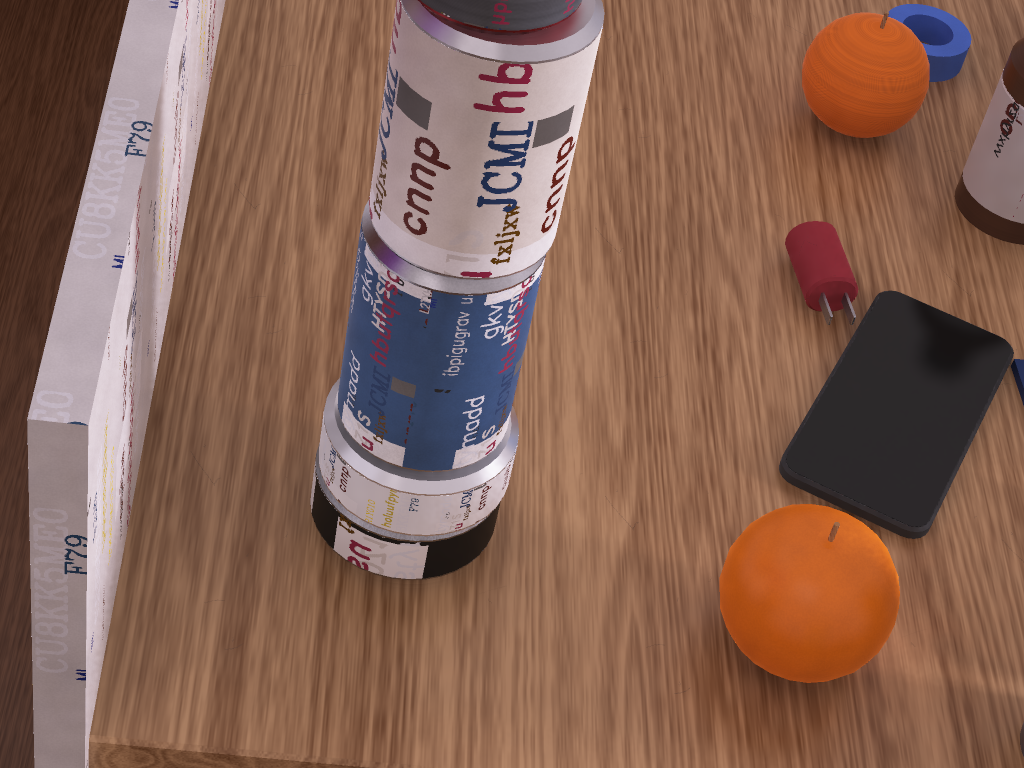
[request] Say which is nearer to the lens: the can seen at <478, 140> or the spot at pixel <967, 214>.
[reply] the can seen at <478, 140>
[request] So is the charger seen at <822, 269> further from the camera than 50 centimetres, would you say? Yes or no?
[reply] yes
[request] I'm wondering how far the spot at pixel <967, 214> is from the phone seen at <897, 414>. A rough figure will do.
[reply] around 19 centimetres
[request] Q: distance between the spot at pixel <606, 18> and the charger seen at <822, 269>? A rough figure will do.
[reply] around 26 centimetres
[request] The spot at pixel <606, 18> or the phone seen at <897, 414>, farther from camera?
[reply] the spot at pixel <606, 18>
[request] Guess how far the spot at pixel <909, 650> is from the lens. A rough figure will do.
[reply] around 91 centimetres
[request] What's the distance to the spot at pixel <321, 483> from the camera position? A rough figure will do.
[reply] around 88 centimetres
